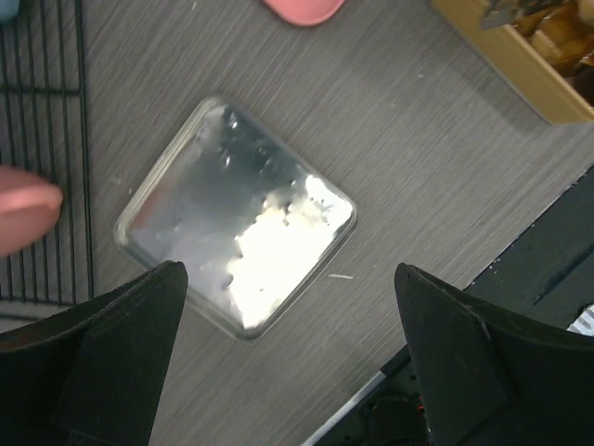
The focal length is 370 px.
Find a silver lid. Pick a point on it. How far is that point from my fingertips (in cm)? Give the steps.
Where the fingertips would meet: at (289, 269), depth: about 14.9 cm
Silver lid: at (237, 214), depth: about 35.7 cm
Forward = object depth - fingertip depth = 35.7 - 14.9 = 20.8 cm
Right of the fingertips: about -5.6 cm
Down from the fingertips: about -2.9 cm
Total distance = sqrt(forward^2 + right^2 + down^2) = sqrt(20.8^2 + (-5.6)^2 + (-2.9)^2) = 21.7 cm
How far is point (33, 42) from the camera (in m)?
0.332
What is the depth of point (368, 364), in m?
0.384
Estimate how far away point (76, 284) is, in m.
0.379
